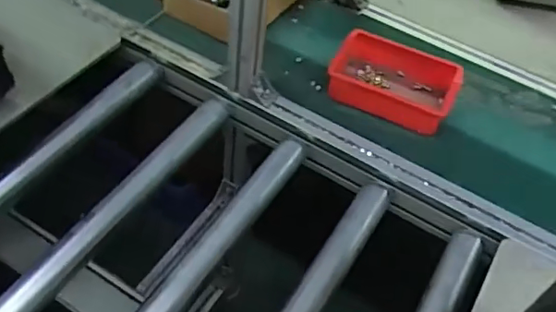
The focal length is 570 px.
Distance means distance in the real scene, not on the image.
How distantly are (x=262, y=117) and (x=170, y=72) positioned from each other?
0.201 m

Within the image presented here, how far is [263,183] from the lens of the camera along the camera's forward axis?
0.860 m

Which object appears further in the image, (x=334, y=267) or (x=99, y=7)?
(x=99, y=7)

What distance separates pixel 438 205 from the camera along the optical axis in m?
0.863

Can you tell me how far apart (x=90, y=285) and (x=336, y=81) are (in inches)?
20.75

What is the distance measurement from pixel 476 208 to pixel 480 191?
0.100 ft

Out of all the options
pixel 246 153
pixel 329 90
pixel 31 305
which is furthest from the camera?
pixel 246 153

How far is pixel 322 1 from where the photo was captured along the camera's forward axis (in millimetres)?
1133

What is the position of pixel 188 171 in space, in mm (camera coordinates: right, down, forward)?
(-228, 39, 1466)

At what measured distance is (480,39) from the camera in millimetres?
1110

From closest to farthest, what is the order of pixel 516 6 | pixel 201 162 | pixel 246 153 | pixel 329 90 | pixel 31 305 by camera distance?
1. pixel 31 305
2. pixel 329 90
3. pixel 246 153
4. pixel 516 6
5. pixel 201 162

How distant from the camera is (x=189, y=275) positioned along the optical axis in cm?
74.6

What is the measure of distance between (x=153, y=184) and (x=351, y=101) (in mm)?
343

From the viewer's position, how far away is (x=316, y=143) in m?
0.924

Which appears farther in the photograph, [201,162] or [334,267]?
[201,162]

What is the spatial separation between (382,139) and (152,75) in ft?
1.377

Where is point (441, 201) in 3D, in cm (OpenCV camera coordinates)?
(24.7, 6.9, 86.4)

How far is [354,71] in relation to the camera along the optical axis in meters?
0.988

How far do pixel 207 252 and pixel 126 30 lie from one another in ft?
1.574

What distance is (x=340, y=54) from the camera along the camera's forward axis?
3.131 feet

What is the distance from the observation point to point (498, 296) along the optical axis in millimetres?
749

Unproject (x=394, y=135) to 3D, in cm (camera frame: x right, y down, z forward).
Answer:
(18.7, -3.3, 91.7)

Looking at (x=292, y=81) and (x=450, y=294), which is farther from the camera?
(x=292, y=81)
